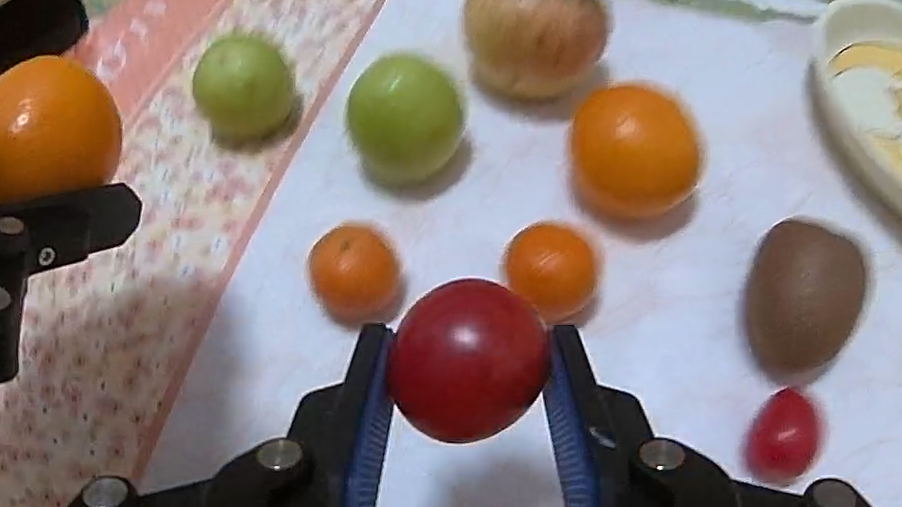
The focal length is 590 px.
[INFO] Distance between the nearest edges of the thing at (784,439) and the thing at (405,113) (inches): 6.2
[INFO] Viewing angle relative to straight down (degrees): 31
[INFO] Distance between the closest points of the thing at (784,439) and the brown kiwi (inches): 0.4
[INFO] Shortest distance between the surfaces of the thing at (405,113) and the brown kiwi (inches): 5.1
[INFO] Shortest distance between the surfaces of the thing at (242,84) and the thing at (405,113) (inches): 1.8
